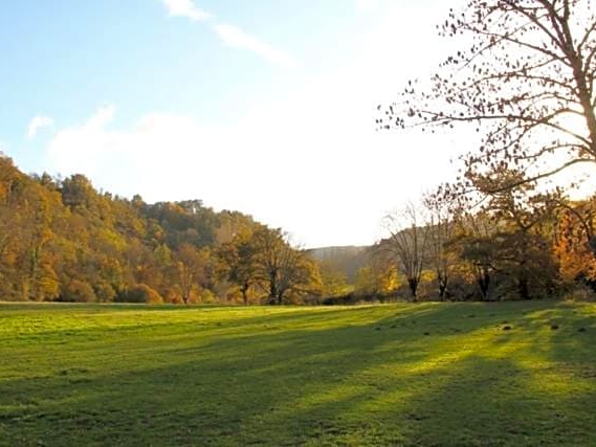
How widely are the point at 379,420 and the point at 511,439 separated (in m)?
1.97

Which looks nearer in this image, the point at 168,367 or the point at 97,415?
the point at 97,415

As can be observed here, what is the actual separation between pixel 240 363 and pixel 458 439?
8.06 meters

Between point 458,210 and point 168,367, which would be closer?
point 458,210

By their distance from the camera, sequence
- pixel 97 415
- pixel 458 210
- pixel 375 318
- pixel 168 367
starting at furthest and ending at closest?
pixel 375 318
pixel 168 367
pixel 458 210
pixel 97 415

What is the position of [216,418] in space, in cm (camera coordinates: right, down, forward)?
(-132, 314, 941)

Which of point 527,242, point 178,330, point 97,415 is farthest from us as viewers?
point 527,242

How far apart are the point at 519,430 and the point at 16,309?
34224mm

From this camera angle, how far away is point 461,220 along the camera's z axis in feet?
44.4

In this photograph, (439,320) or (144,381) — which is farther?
(439,320)

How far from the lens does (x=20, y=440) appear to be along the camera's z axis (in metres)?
8.42

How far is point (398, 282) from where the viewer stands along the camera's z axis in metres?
78.6

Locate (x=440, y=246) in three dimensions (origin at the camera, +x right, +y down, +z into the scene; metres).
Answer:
(16.38, 2.65, 67.54)

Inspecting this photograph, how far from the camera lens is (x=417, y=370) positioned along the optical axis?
13.9 m

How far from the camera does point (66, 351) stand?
1841 cm

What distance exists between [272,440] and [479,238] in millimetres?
50293

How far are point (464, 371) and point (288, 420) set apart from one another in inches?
239

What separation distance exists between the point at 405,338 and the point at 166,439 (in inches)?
584

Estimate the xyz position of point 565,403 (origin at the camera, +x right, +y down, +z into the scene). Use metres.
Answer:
(4.56, 3.08, 10.06)

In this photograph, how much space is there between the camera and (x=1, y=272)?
69.0 meters

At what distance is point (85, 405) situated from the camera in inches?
408

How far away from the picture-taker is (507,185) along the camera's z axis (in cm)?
1223

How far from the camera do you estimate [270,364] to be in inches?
590
